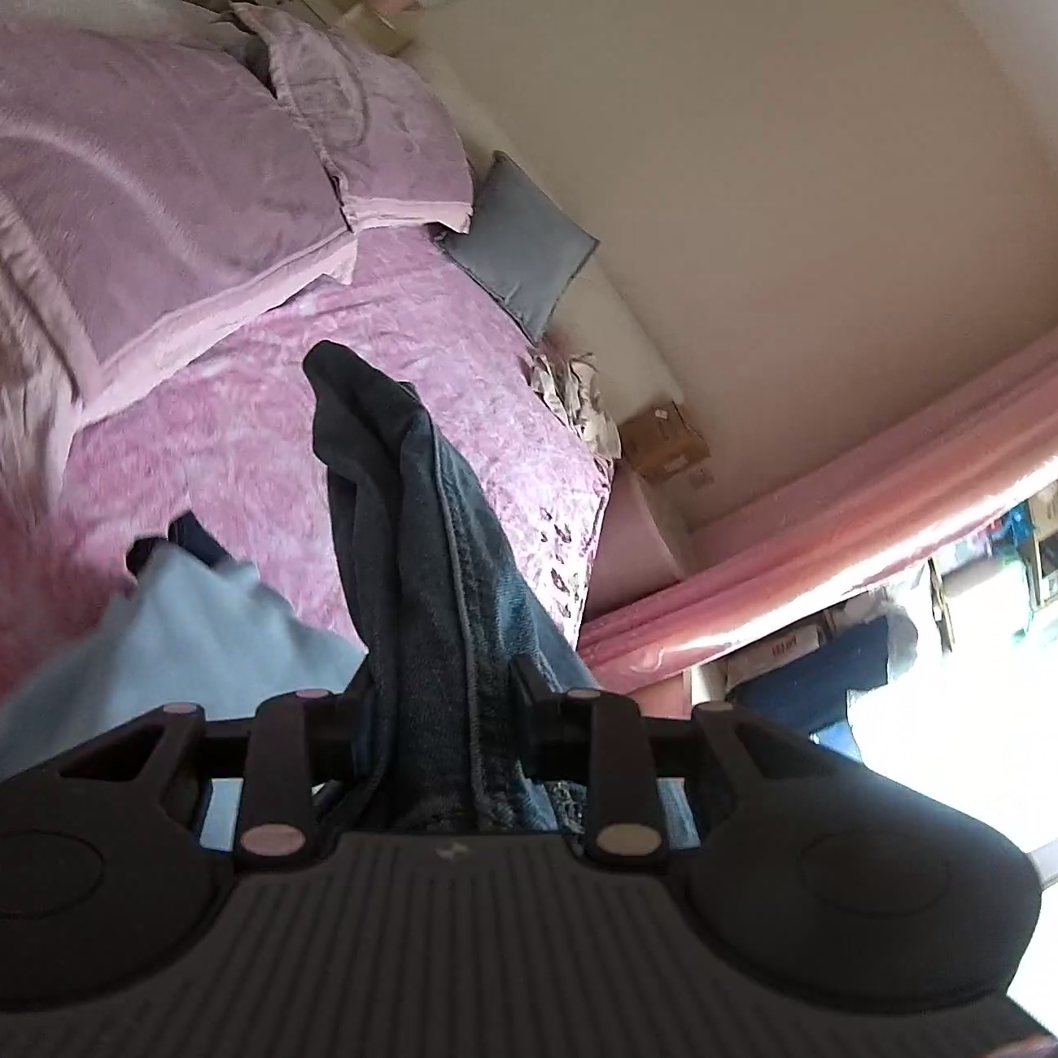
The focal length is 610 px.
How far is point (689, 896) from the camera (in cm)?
5.0
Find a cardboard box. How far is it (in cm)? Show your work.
Pixel: (659, 442)
Edges: (644, 411), (678, 473)
Size in pixels = sqrt((678 - 644)^2 + (473 - 411)^2) = 71 px
Real size: about 23.3 cm
Distance from the camera = focal length * real size / size in pixels = 610 * 23.3 / 71 = 200.2 cm
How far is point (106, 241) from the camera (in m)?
0.42
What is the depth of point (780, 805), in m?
0.06
